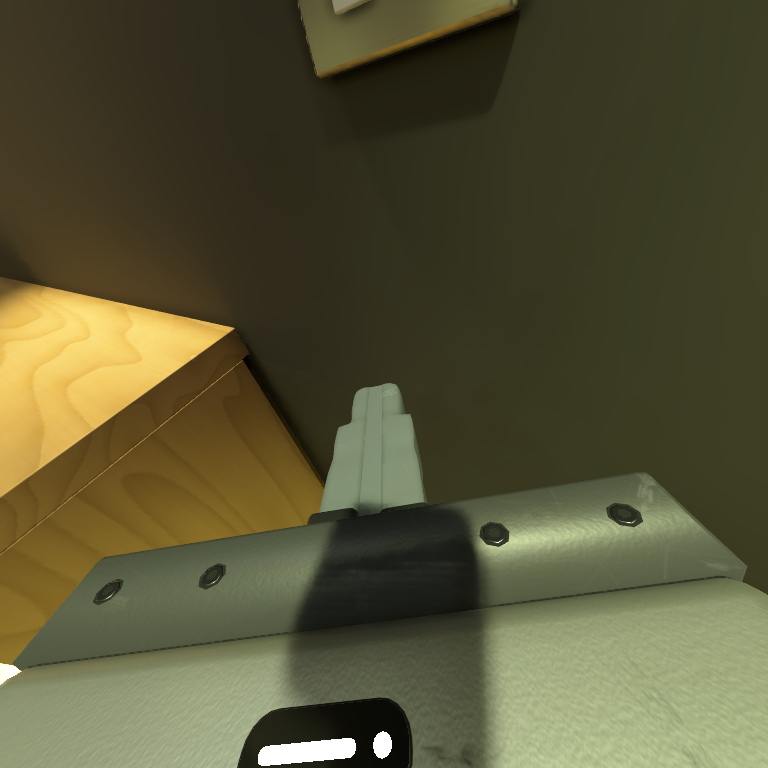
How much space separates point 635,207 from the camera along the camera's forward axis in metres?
0.124

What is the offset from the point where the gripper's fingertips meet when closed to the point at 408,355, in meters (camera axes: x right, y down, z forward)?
(0.020, -0.031, 0.094)

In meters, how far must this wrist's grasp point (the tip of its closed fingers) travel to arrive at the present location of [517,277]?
0.093

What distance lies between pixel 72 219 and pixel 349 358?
41.4cm

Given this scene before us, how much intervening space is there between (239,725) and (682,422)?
0.215 m

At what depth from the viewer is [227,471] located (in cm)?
39.6

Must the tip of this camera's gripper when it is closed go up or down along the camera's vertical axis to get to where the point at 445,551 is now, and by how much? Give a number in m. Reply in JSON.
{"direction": "down", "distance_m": 0.018}

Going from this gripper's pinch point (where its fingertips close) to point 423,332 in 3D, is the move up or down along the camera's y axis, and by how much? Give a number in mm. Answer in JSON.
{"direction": "up", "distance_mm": 44}

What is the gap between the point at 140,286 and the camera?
435 mm

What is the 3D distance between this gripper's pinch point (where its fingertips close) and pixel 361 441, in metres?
0.044

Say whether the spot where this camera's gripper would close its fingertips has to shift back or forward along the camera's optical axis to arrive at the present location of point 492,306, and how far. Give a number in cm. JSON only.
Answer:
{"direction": "forward", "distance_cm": 3.0}

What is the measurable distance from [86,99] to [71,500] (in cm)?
31.3

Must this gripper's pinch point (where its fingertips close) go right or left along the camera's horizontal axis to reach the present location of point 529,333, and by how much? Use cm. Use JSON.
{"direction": "right", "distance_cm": 8.1}

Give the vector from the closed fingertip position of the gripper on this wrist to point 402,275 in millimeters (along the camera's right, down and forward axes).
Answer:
(13, -75, 48)

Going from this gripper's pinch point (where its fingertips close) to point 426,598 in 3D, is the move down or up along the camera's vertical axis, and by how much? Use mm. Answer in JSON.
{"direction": "down", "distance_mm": 22}

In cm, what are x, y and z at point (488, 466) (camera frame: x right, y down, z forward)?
(9.0, 7.1, 28.7)

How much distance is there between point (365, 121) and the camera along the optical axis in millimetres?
154

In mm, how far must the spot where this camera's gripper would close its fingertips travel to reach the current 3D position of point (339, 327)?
132

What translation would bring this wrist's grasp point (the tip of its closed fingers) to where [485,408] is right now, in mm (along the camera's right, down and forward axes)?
(75, 8, 87)

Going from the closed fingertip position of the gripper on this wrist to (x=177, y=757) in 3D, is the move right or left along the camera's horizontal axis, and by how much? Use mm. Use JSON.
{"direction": "left", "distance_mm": 22}
